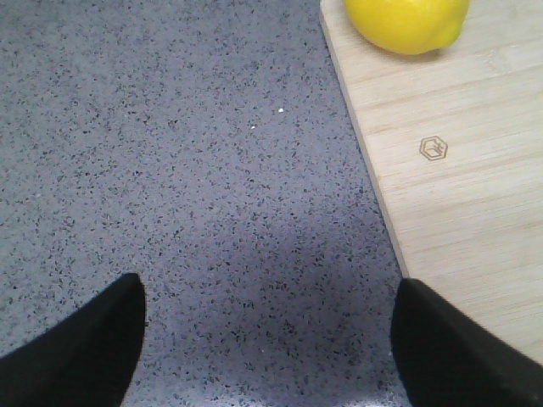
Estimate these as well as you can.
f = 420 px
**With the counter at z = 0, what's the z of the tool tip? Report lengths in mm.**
147

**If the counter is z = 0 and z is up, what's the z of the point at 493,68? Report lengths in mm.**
19

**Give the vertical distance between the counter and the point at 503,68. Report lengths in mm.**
19

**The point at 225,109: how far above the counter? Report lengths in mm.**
0

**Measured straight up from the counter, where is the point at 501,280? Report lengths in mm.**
18

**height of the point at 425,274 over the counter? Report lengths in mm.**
18

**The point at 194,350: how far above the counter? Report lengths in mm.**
0

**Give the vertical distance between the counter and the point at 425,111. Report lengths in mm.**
19

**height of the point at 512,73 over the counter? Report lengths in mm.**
19

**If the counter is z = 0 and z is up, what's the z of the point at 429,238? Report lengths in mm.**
18

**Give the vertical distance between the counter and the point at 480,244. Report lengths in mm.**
18

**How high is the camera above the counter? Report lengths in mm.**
267

